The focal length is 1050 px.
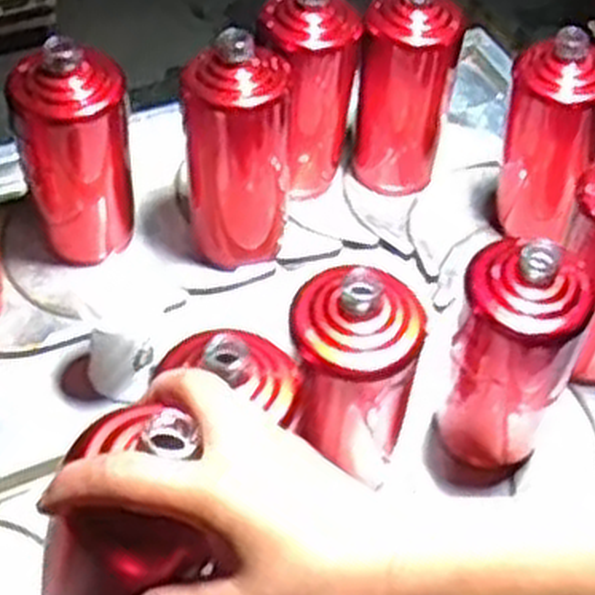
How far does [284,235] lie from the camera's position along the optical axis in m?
0.894

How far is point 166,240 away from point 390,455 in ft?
0.944

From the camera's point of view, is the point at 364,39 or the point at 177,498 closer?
the point at 177,498

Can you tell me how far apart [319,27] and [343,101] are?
0.301 feet

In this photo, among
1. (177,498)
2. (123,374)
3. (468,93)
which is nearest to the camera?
(177,498)

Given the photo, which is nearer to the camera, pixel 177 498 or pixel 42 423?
pixel 177 498

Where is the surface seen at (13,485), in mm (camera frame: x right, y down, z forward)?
(-190, 125, 736)

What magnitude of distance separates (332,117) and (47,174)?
0.849 ft

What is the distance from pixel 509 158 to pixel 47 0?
57.45 inches

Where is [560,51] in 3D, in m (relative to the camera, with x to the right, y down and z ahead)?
(0.205, -0.191, 0.798)

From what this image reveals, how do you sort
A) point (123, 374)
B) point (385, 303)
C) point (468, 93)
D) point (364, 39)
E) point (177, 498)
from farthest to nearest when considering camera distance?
point (468, 93) > point (364, 39) > point (123, 374) > point (385, 303) > point (177, 498)

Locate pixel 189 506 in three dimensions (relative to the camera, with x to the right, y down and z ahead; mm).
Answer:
(-42, 81, 425)

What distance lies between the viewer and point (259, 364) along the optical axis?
608 millimetres

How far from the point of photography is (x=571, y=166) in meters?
0.899

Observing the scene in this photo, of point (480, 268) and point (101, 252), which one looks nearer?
point (480, 268)

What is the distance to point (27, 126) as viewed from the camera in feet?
2.530

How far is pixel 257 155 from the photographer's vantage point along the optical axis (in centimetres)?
87.2

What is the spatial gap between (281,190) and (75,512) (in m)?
0.500

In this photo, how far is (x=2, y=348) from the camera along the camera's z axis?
81.9 centimetres

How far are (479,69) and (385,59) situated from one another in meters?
0.255

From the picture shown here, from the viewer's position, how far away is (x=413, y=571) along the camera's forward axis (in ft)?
1.327

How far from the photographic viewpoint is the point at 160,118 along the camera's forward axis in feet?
3.179

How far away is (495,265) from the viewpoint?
2.137 feet
